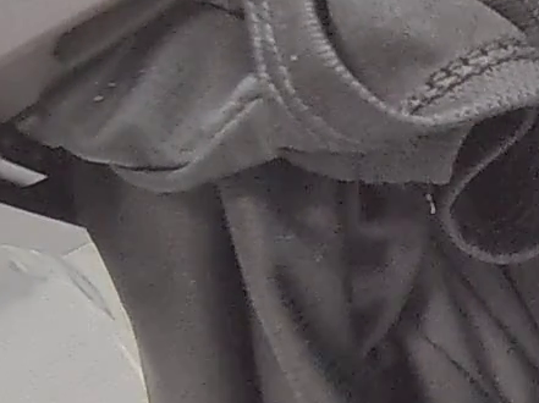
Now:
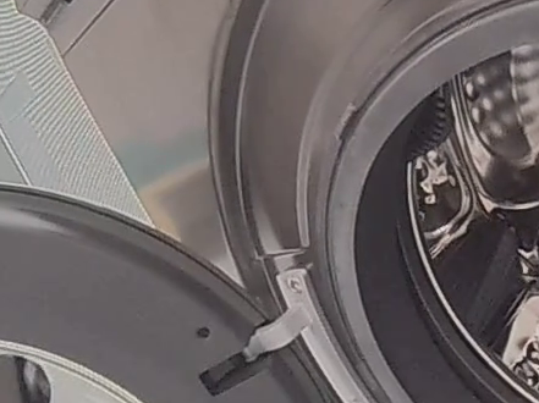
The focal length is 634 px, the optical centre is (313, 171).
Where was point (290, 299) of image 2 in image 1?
hidden
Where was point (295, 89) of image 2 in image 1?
out of view
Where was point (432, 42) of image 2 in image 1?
out of view
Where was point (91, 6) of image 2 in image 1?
out of view
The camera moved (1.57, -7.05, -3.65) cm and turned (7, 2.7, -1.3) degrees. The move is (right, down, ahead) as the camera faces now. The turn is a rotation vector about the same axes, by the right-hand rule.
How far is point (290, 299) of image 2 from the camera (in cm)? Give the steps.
Match in image 1: hidden, so can't triangulate
Depth ~ 37.8 cm
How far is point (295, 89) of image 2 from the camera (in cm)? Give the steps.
Match in image 1: out of view, so can't triangulate
Depth ~ 29.9 cm
